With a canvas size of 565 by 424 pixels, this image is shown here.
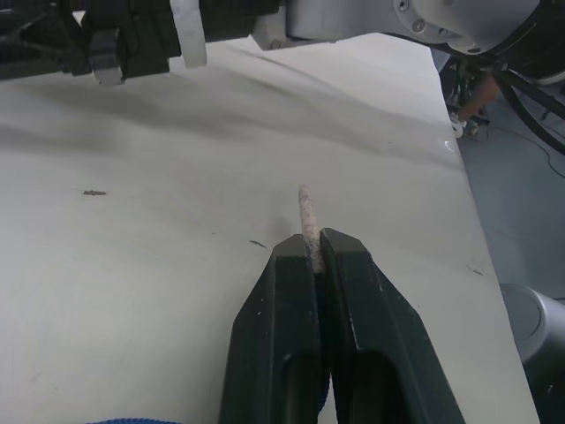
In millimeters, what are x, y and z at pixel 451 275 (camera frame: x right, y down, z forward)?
(69, 26, 142)

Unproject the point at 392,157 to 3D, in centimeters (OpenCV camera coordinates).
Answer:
(6.3, -3.1, 20.0)

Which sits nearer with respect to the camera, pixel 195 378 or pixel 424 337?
pixel 424 337

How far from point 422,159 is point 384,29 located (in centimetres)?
7.7

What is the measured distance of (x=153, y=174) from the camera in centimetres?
13.9

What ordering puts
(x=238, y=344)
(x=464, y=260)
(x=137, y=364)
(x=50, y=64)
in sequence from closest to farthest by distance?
(x=238, y=344) → (x=137, y=364) → (x=50, y=64) → (x=464, y=260)

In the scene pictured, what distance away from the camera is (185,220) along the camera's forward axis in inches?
5.03

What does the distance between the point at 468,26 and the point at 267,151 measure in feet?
0.362

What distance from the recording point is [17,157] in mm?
128

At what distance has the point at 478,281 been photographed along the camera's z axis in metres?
0.144

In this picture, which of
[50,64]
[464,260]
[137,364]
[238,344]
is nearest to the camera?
[238,344]

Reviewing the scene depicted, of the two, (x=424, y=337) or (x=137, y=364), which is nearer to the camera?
(x=424, y=337)

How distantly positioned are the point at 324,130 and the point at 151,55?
3.95 inches

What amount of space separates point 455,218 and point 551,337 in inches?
7.43

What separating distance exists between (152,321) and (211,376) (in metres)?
0.023

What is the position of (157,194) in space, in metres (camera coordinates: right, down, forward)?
(-0.047, -0.006, 0.132)

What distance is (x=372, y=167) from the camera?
187mm

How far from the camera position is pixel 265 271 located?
0.076 meters

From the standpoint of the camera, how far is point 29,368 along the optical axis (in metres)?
0.086

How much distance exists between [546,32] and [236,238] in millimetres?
171

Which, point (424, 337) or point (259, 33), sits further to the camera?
point (259, 33)

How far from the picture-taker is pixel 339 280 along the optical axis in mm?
69

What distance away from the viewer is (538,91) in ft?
0.646
